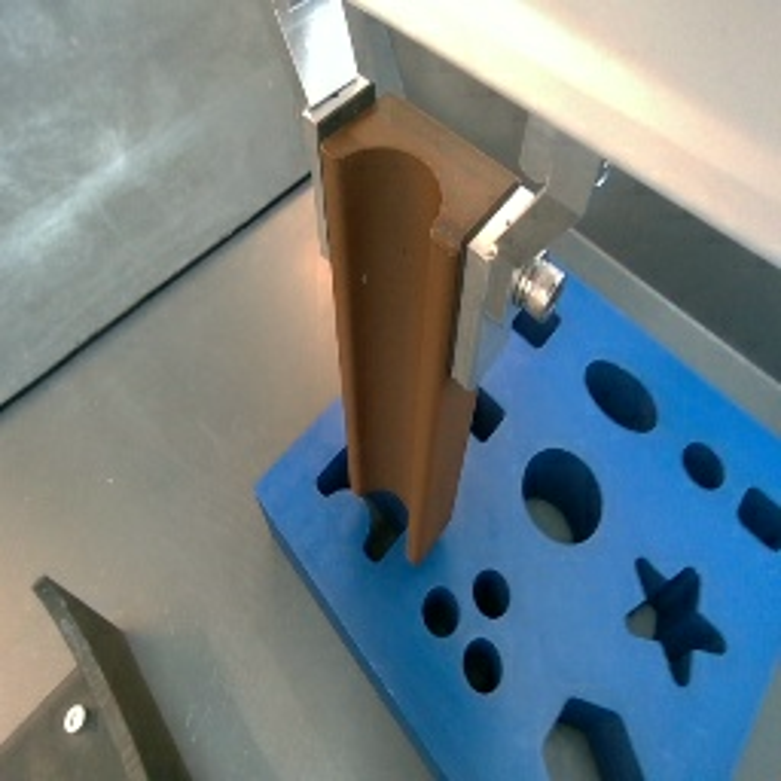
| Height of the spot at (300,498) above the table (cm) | 5 |
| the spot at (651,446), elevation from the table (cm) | 5 |
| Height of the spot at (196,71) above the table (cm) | 7 |
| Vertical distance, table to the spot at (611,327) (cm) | 5 |
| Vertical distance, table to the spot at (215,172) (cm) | 3 |
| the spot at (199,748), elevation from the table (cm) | 0 |
